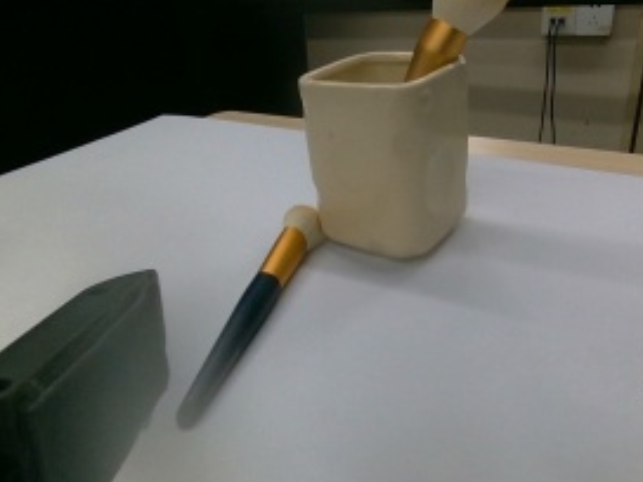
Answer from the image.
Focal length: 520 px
Let's figure out how wide the cup is. Maybe 9.5 cm.
What's the 3D distance the makeup brush at (301, 237) to the gold ferrule at (443, 38)? Estimated: 14.4 cm.
Which is the far one, the cup or the makeup brush at (301, 237)? The makeup brush lies farther out.
